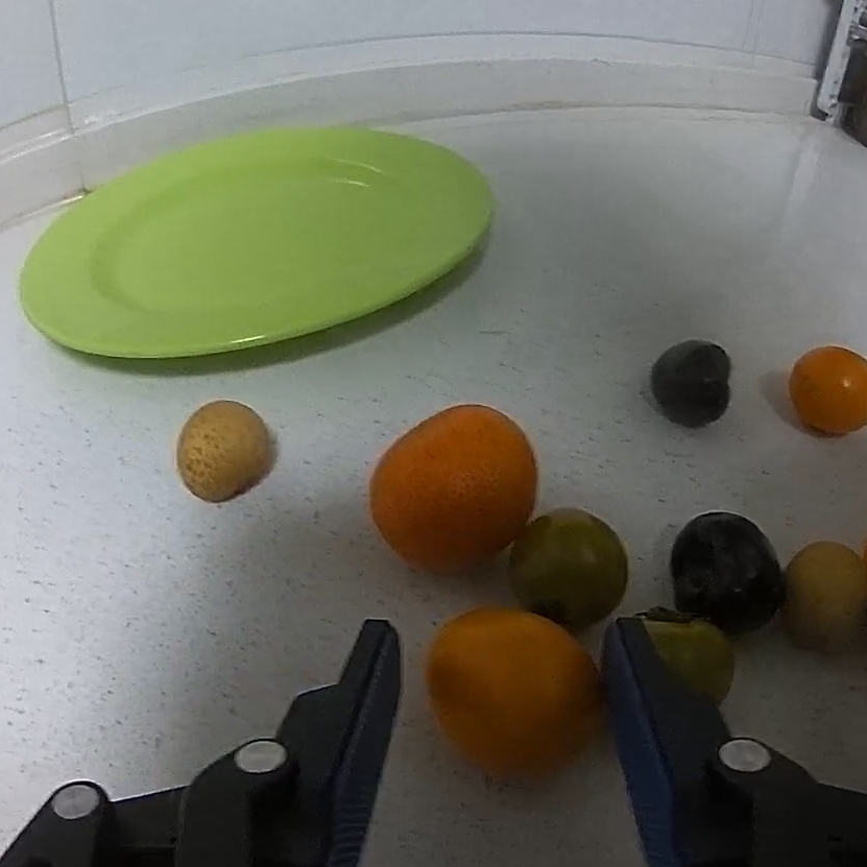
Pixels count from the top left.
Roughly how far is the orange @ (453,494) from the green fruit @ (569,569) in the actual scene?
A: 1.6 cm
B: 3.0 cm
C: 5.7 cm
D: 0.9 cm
B
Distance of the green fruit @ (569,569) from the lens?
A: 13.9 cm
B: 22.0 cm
A
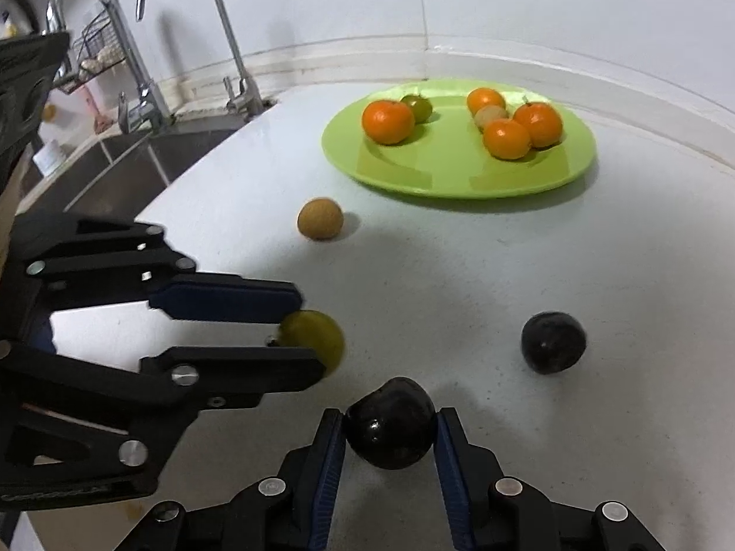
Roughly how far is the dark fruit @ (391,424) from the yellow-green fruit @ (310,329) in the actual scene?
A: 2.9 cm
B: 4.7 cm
B
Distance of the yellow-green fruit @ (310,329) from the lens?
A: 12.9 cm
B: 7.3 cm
A
